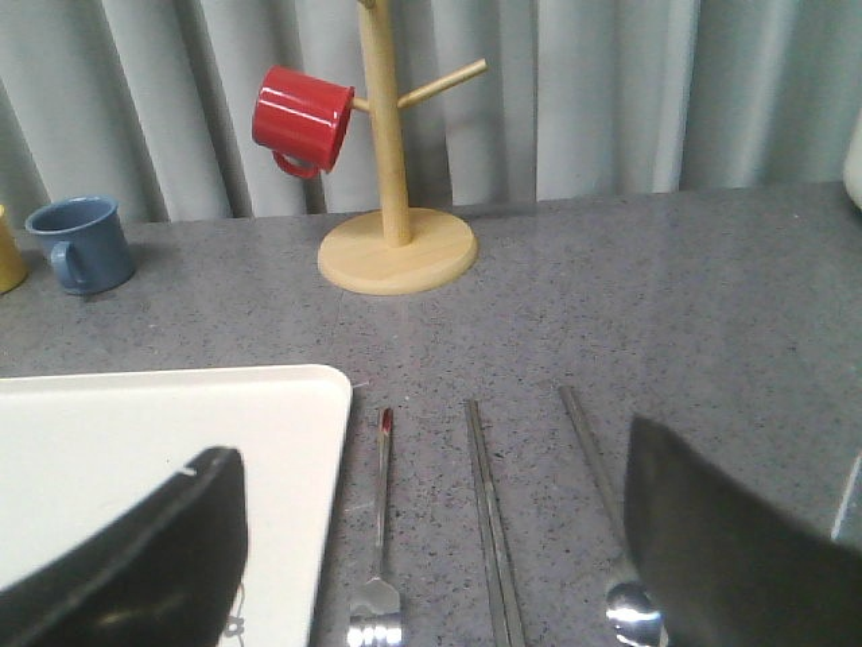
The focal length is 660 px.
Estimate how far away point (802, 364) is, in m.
0.452
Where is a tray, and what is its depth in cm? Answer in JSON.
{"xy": [90, 444], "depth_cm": 42.8}
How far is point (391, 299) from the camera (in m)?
0.554
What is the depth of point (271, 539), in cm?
36.3
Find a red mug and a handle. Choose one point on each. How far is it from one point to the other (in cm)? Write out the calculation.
Red mug: pixel (301, 117), depth: about 51.6 cm
Handle: pixel (70, 276), depth: about 57.2 cm
Gap in the image plane: about 23.9 cm
Depth gap = 57.2 - 51.6 = 5.6 cm
Total distance = sqrt(gap in the image plane^2 + depth gap^2) = sqrt(23.9^2 + 5.6^2) = 24.5 cm
